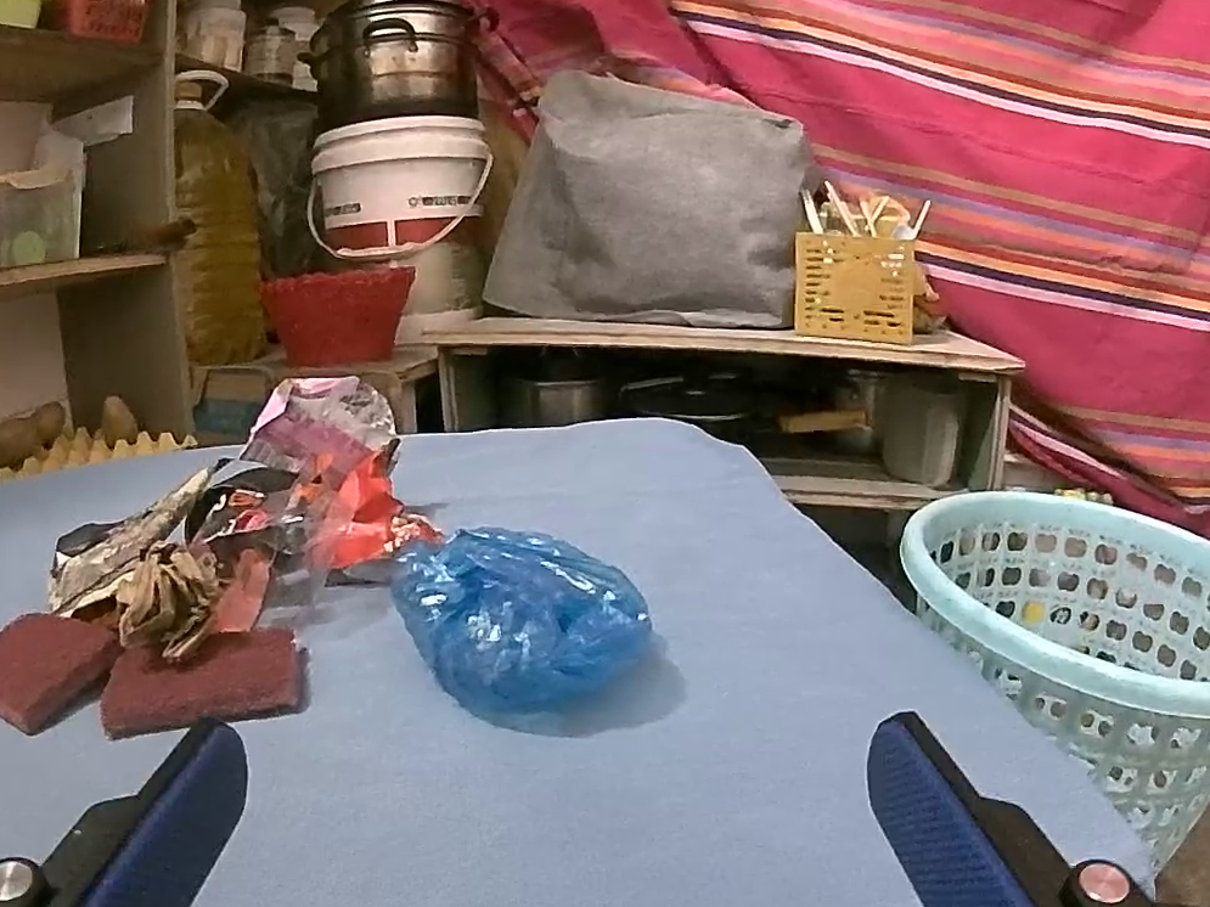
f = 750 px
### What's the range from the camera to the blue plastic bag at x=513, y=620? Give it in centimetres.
25.9 cm

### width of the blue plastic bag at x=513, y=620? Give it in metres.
0.083 m

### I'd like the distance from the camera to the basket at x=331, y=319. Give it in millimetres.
948 mm

